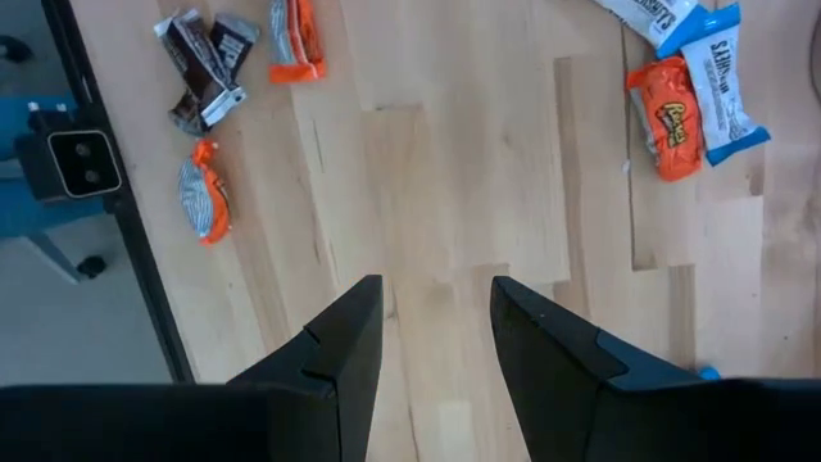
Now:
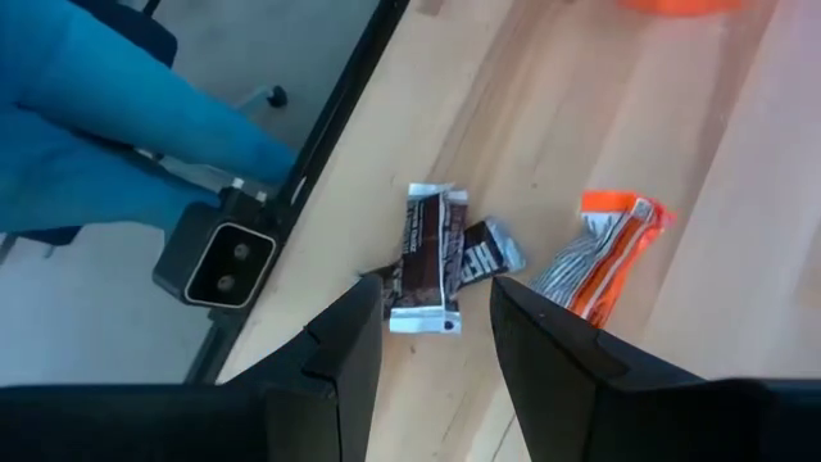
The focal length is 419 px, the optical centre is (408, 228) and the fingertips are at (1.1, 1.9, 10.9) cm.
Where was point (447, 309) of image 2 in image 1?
[230, 90]
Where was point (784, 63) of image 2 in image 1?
out of view
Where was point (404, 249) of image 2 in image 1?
[181, 72]
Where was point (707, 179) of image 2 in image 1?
out of view
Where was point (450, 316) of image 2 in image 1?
[236, 93]
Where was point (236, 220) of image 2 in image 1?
[57, 129]
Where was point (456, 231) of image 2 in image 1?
[201, 39]
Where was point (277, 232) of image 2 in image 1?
[98, 125]
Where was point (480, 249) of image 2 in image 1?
[226, 41]
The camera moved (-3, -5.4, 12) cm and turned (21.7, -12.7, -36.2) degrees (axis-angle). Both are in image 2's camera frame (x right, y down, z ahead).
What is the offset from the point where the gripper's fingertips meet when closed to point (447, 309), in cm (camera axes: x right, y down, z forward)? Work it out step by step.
In image 1: (230, 90)
Lens distortion: small
With the camera's turn undone = (230, 90) rotated by (-21.7, 12.7, 36.2) degrees = (391, 205)
Disparity in y = 205 − 309 = -104 px
Pixels from centre = 205 − 228 = -23 px
Depth = (focal length × move down − pixels from centre × move ahead) ÷ disparity = (419 × (-5.4) − (-23) × 12) ÷ (-104) = (-2262.6 − (-276)) ÷ (-104) = -1986.6 ÷ (-104) = 19.1 cm
Right of the camera = (x − centre x) × depth ÷ focal length = (447 − 408) × 19.1 ÷ 419 = 1.8 cm
Down from the camera = (y − centre y) × depth ÷ focal length = (309 − 228) × 19.1 ÷ 419 = 3.7 cm
From the fingertips = (right, down, depth) − fingertips = (1.8, 3.7, 19.1) − (1.1, 1.9, 10.9) = (0.7, 1.8, 8.2) cm
Is that point where the fingertips would close? no
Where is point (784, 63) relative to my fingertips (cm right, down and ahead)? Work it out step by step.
In image 1: out of view, so can't triangulate
Depth ≈ 19.0 cm
Right of the camera ≈ 17.3 cm
Down from the camera ≈ -7.6 cm
From the fingertips = (right, down, depth) − fingertips = (17.3, -7.6, 19.0) − (1.1, 1.9, 10.9) = (16.2, -9.5, 8.1) cm
Is that point where the fingertips would close? no
